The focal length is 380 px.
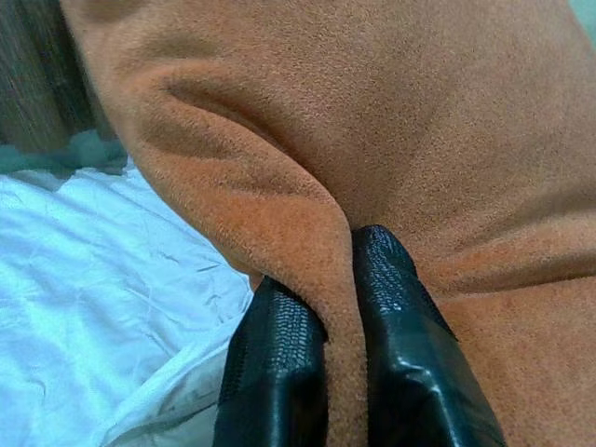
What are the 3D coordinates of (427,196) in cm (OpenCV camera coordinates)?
(3.3, -0.7, 9.9)

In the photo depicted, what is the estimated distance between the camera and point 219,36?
8.7 cm

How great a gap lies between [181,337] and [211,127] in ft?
1.516

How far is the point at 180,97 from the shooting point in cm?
8.5

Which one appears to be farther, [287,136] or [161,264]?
[161,264]

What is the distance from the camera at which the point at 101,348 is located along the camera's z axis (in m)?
0.467

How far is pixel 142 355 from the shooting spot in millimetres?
455

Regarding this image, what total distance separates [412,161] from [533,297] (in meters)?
0.049

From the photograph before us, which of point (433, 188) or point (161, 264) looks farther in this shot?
point (161, 264)

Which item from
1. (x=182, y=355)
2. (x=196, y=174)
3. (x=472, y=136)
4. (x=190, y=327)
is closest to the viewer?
(x=196, y=174)

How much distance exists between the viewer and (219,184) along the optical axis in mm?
77

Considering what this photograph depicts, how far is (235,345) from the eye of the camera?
0.199ft

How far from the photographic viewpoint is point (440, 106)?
9.7 centimetres

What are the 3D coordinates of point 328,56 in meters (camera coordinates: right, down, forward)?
(0.006, -0.038, 0.087)

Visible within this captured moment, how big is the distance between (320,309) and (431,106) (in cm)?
6.4

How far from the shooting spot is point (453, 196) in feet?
0.328

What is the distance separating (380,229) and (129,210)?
29.57 inches

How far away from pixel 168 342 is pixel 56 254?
31.3 centimetres

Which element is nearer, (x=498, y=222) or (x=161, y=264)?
(x=498, y=222)

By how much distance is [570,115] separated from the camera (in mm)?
109

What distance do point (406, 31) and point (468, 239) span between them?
0.055 meters

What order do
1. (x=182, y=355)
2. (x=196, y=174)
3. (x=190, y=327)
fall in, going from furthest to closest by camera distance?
(x=190, y=327), (x=182, y=355), (x=196, y=174)

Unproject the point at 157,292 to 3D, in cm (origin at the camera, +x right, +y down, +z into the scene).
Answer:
(-21.0, 10.3, 56.0)
